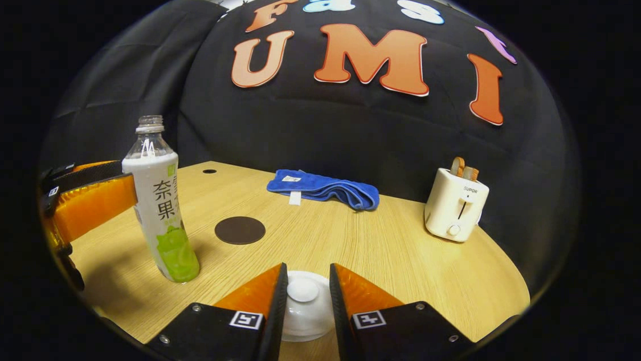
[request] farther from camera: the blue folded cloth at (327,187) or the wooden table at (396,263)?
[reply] The blue folded cloth is farther.
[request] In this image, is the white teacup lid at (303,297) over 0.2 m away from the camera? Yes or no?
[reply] no
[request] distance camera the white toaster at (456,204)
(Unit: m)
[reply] 0.298 m from the camera.
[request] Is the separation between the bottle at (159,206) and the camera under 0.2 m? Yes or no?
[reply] yes
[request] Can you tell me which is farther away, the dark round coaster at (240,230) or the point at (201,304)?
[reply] That's the dark round coaster at (240,230).
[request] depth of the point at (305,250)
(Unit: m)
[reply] Estimated at 0.265 m.
